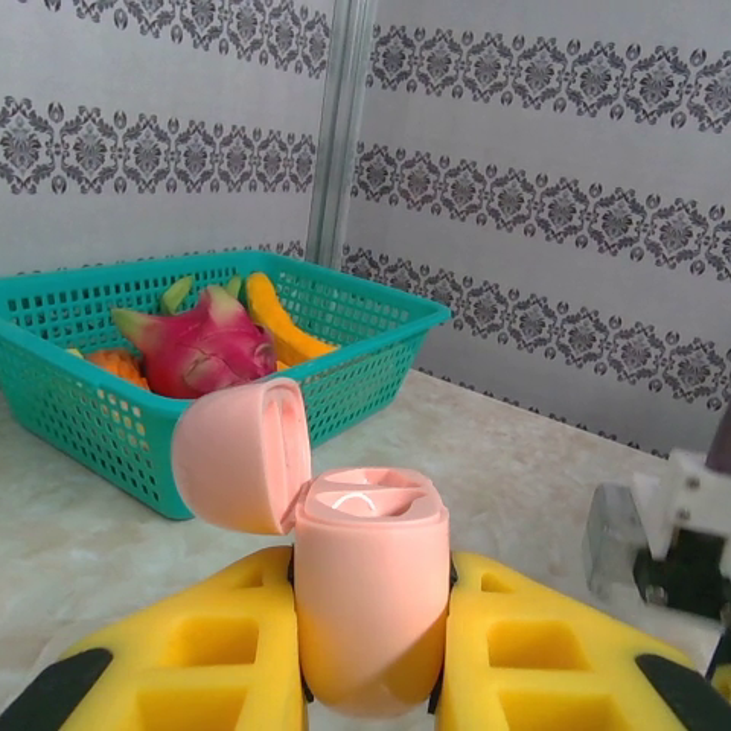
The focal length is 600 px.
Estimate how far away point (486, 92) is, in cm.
67.0
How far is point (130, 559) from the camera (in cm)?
35.2
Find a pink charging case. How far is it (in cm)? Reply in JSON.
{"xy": [369, 526], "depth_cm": 7.0}
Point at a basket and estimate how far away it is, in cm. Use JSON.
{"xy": [114, 427], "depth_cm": 36.7}
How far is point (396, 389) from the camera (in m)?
0.590
